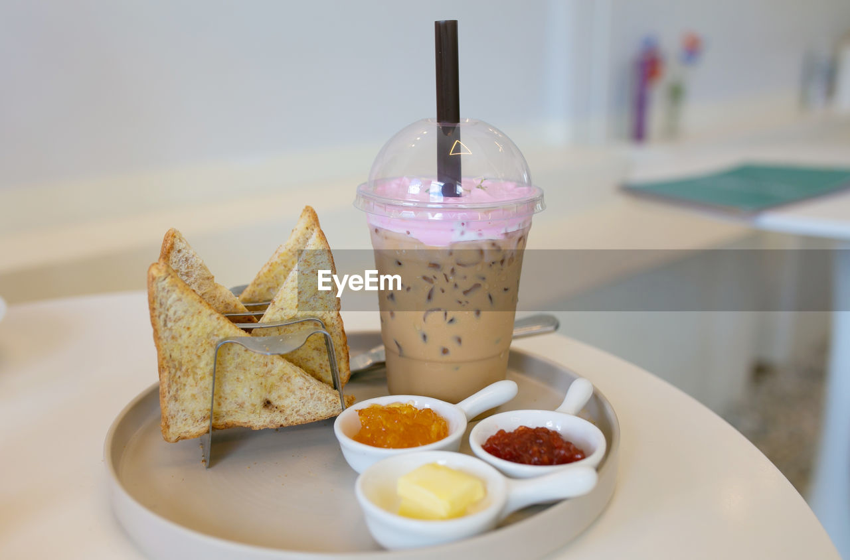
Measured from the camera, the pat of butter is 16.4 inches away.
Looking through the camera, the plastic cup is about 20.4 inches away.
Between the brown drinking straw and the white ceramic spoon dish located at x=479, y=514, the lens is nearest to the white ceramic spoon dish.
Along the camera's viewing axis, the clear dome lid is 20.8 inches out.
In this image, the depth of the toast slice located at x=234, y=375 is roughly 19.7 inches.
Measured from the camera, the surface at x=206, y=332 is 19.2 inches away.
The pat of butter located at x=437, y=492 lies at a distance from the clear dome lid located at x=448, y=173 of about 7.3 inches.
